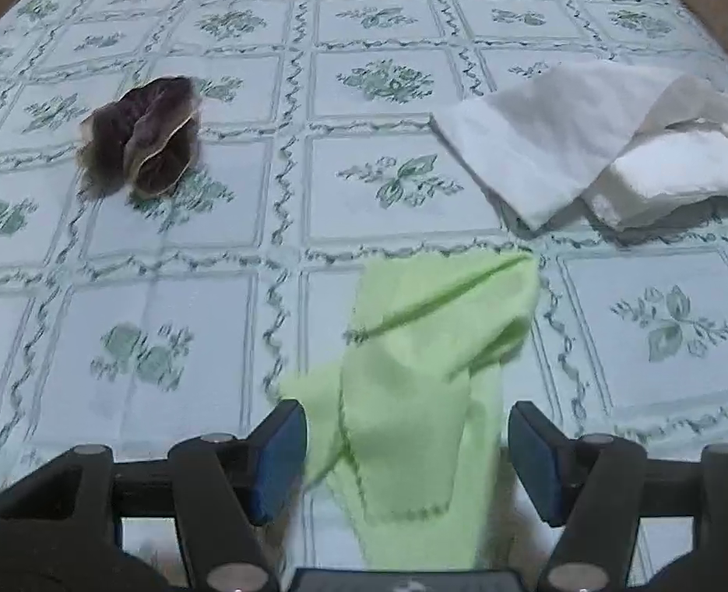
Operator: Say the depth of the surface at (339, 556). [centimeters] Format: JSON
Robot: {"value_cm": 15.8}
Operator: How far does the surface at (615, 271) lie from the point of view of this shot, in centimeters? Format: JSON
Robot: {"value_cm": 21.9}
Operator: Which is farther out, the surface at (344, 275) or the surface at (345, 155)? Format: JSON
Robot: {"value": "surface at (345, 155)"}
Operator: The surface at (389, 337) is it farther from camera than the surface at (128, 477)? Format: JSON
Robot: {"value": true}
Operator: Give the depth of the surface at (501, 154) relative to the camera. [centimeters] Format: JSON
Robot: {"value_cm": 25.7}
